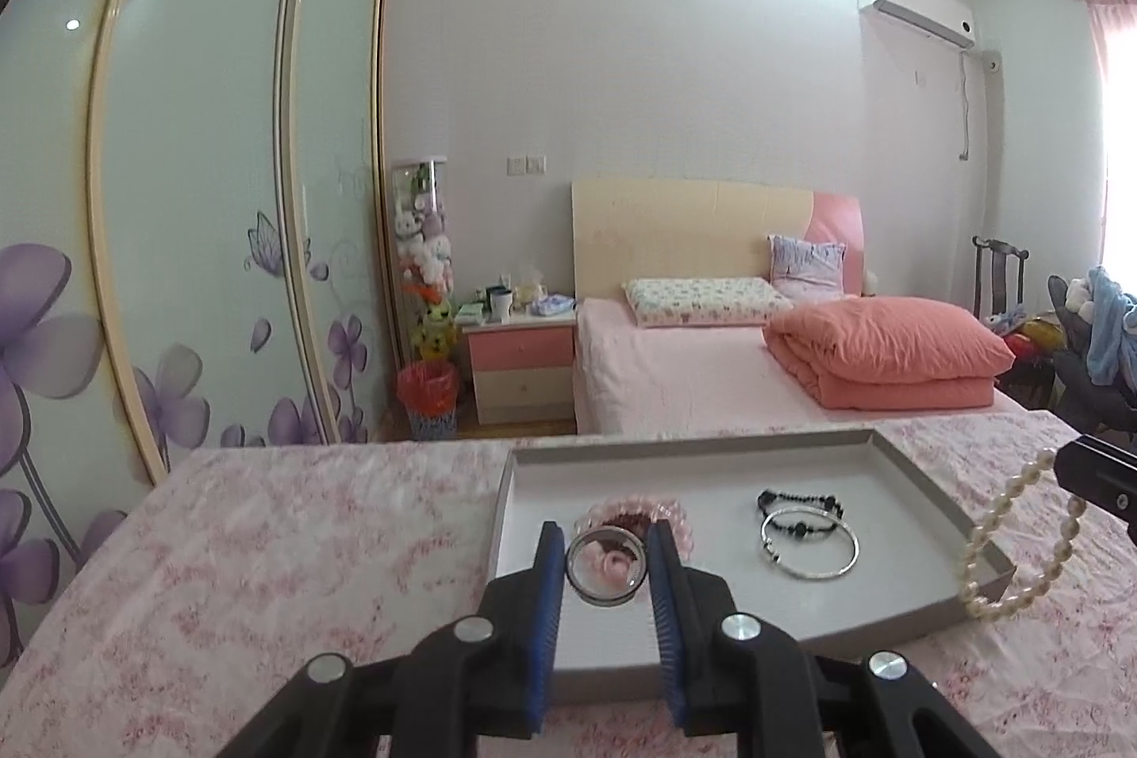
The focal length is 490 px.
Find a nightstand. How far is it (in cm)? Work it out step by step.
Location: (522, 360)
Endpoints: (518, 315), (527, 422)
Apparent size = √((527 - 518)² + (422 - 315)²) = 107 px
Actual size ≈ 46.5 cm
Distance = focal length × actual size / apparent size = 490 × 46.5 / 107 = 212.9 cm
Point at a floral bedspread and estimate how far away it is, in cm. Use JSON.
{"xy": [258, 560], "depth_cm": 29.1}
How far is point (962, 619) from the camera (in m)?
0.228
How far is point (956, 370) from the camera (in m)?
1.126
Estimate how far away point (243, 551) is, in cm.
29.7
